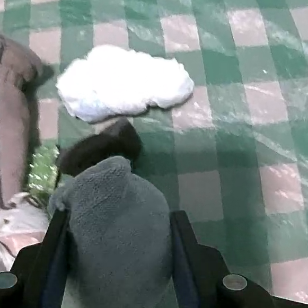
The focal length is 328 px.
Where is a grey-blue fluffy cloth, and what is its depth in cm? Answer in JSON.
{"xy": [117, 230], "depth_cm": 10.3}
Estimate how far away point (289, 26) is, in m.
0.246
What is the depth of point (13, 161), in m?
0.211
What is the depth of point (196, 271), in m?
0.078
